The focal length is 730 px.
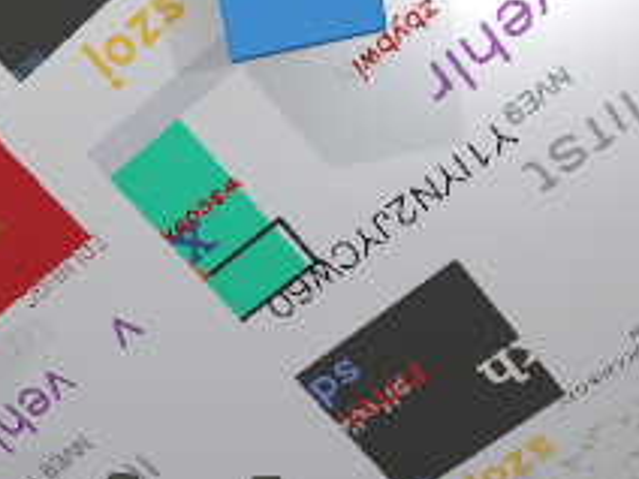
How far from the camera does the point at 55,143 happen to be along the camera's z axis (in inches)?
8.10

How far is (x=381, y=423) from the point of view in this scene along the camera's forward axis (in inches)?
9.99

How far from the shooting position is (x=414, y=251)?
234 millimetres

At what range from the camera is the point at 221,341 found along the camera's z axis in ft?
0.773

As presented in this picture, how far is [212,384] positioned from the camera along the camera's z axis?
240 mm

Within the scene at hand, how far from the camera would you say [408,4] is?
0.208 metres

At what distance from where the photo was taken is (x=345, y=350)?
0.796 ft

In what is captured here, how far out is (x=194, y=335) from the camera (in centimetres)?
23.3
